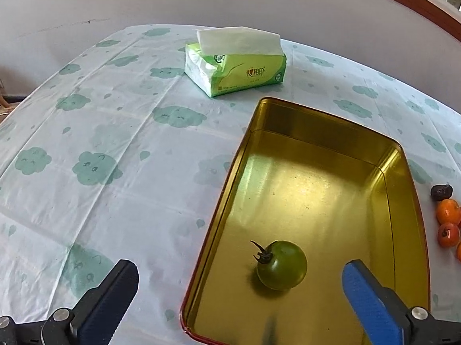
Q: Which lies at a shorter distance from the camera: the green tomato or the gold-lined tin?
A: the green tomato
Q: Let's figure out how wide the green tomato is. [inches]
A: 1.4 inches
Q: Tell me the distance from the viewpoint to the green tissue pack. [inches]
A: 11.8 inches
